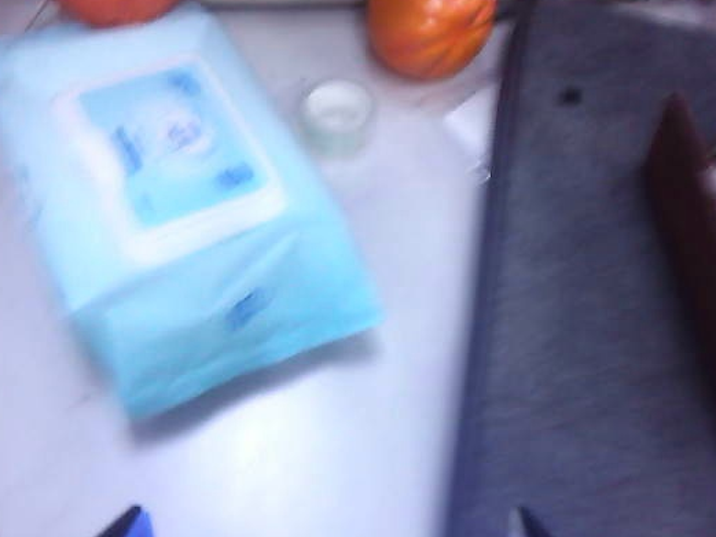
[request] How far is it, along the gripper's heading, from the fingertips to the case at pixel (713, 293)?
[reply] I'd say 7.0 inches.
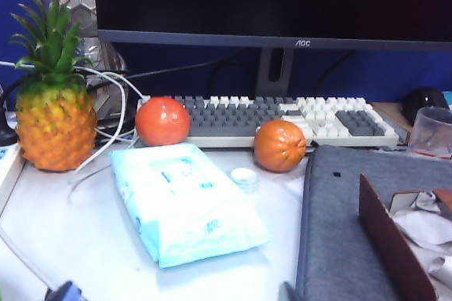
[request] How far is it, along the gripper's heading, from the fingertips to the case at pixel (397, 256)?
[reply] I'd say 6.2 inches.
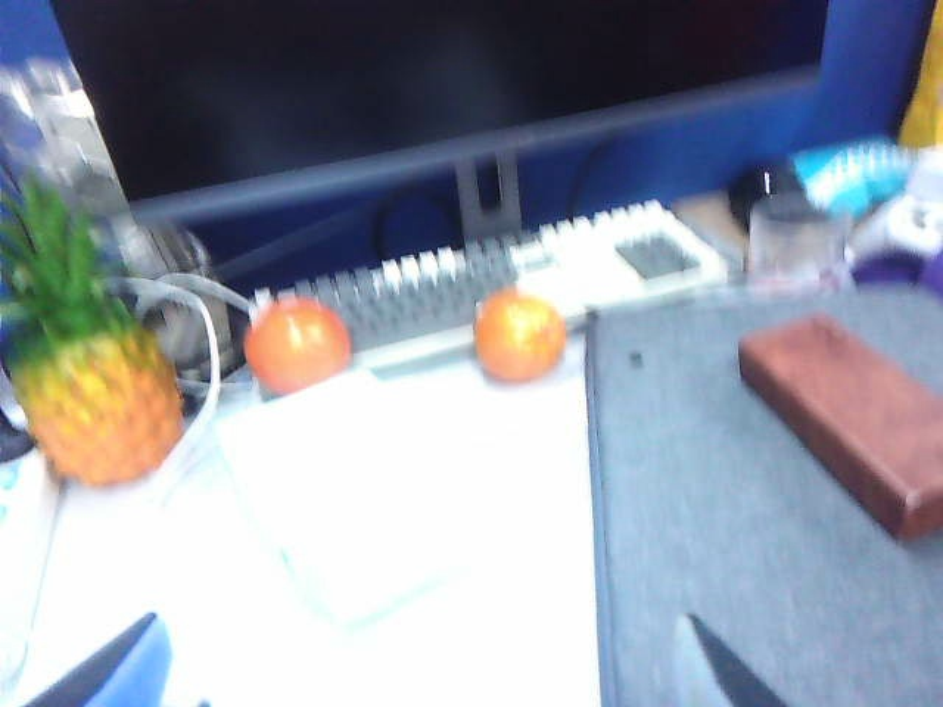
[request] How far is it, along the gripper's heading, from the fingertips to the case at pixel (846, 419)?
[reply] I'd say 9.6 inches.
